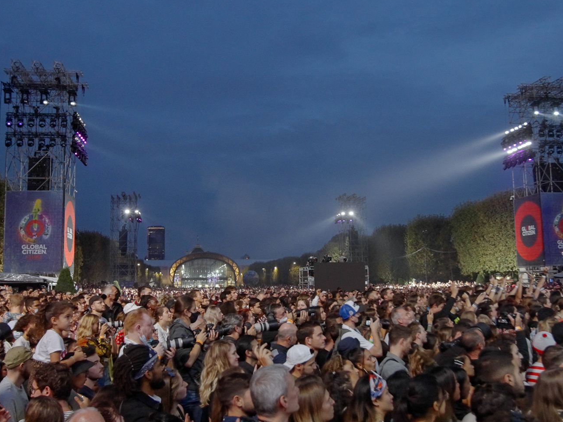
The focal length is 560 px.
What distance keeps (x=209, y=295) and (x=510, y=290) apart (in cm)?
1168

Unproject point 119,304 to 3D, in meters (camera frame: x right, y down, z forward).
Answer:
(-3.29, 1.91, 11.50)

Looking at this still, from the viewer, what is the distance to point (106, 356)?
23.0ft

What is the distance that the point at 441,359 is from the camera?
5.53 meters

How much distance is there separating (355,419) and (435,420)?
0.76m

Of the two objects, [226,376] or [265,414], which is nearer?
[265,414]

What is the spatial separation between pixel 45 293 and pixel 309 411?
14.2 m

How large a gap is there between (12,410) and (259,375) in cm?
264

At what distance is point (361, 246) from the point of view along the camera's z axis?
57.8 metres

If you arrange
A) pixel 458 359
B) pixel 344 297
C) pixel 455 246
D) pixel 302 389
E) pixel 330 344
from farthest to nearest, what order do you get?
pixel 455 246
pixel 344 297
pixel 330 344
pixel 458 359
pixel 302 389

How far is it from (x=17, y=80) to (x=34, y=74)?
109 centimetres

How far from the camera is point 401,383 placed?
12.3ft

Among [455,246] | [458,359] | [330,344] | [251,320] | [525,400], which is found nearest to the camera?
[525,400]

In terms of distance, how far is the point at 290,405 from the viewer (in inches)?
125

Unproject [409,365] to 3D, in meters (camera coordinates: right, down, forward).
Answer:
(1.26, 1.51, 5.51)

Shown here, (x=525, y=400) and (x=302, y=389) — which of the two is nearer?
(x=302, y=389)

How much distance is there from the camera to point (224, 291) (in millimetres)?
12434

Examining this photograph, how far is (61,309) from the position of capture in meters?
5.74

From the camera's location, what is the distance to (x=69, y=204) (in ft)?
118

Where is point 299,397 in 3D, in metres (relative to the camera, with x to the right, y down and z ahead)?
(0.12, 1.22, 3.68)

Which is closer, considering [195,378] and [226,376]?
[226,376]

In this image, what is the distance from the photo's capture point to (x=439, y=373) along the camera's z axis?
400 cm

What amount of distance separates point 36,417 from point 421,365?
3.38 m
